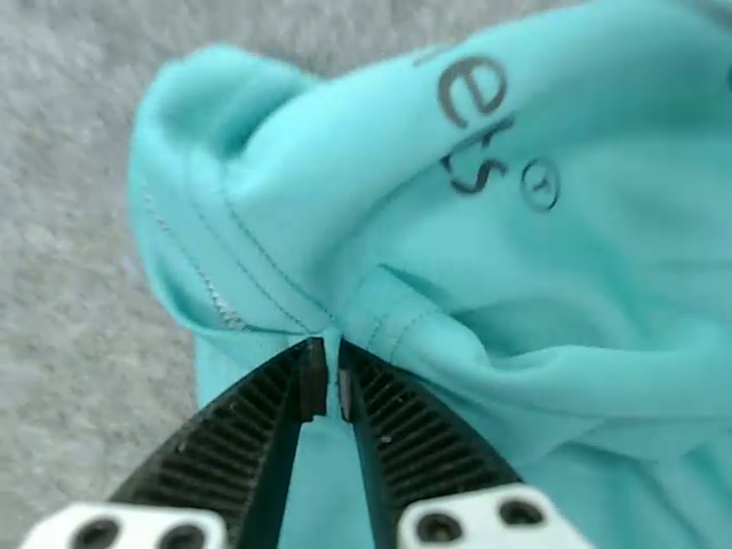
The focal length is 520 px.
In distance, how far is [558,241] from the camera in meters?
0.12

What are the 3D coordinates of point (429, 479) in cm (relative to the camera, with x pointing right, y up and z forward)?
(1.2, -3.4, 8.4)

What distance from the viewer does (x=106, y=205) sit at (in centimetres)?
12.9

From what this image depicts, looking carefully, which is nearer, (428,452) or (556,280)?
(428,452)

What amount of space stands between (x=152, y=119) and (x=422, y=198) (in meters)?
0.06

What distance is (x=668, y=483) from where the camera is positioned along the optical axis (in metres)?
0.14

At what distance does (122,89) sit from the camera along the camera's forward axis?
12.4cm

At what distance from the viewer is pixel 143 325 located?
133 mm

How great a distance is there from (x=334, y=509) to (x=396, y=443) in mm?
60

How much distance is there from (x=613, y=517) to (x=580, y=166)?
0.09 meters

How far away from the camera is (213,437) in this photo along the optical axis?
93 millimetres

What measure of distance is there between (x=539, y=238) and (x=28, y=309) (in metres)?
0.13

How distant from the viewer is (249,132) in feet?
0.40

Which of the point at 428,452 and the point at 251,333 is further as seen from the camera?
the point at 251,333

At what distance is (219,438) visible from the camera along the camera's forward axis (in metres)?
0.09

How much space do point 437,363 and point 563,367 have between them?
2.9cm

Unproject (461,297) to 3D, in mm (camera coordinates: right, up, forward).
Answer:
(26, -7, 127)

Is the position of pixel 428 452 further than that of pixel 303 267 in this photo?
No

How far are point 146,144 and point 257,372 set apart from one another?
0.06 metres

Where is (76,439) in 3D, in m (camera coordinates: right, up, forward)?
(-0.073, -0.045, 0.138)

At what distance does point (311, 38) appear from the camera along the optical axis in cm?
12.2
